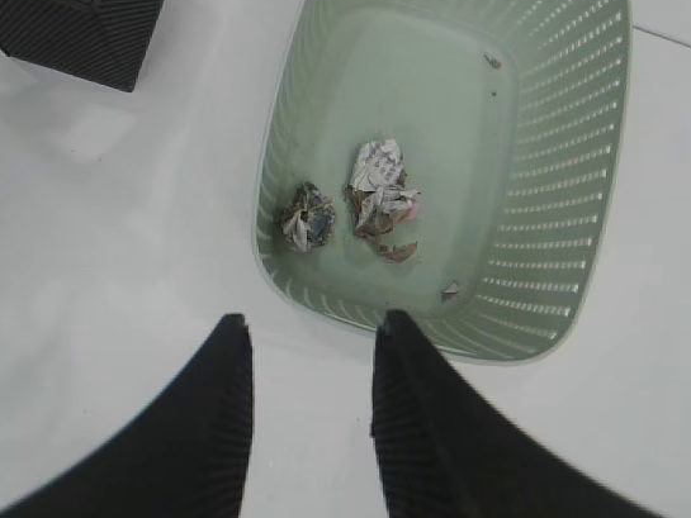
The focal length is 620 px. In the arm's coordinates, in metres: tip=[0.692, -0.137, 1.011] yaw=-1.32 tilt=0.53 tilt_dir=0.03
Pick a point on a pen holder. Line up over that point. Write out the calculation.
Pen holder: pixel (95, 41)
Spot straight below the gripper: (252, 282)
Gap right in the image ≈ -0.073 m
Gap up in the image ≈ 0.113 m
Image right, in the arm's axes = (cos(yaw), sin(yaw)) = (cos(-1.32), sin(-1.32)) = (0.248, -0.969)
Image up, in the arm's axes = (-sin(yaw), cos(yaw)) = (0.969, 0.248)
Move = gap right · image right + gap up · image up = -0.073 · (0.248, -0.969) + 0.113 · (0.969, 0.248) = (0.091, 0.099) m
New position = tip + move = (0.692, -0.137) + (0.091, 0.099) = (0.783, -0.038) m
Distance to move = √(0.091² + 0.099²) = 0.134 m
Lined up to begin with (within 0.02 m)? 0.134 ≥ 0.02, so no
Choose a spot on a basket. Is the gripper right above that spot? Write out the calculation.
Basket: pixel (462, 41)
Spot straight below the gripper: (252, 282)
Gap right in the image ≈ 0.130 m
Gap up in the image ≈ 0.145 m
Image right, in the arm's axes = (cos(yaw), sin(yaw)) = (cos(-1.32), sin(-1.32)) = (0.248, -0.969)
Image up, in the arm's axes = (-sin(yaw), cos(yaw)) = (0.969, 0.248)
Move = gap right · image right + gap up · image up = 0.130 · (0.248, -0.969) + 0.145 · (0.969, 0.248) = (0.173, -0.090) m
New position = tip + move = (0.692, -0.137) + (0.173, -0.090) = (0.865, -0.227) m
Distance to move = √(0.173² + (-0.090)²) = 0.195 m
Lined up (within 0.02 m)? 0.195 ≥ 0.02, so no
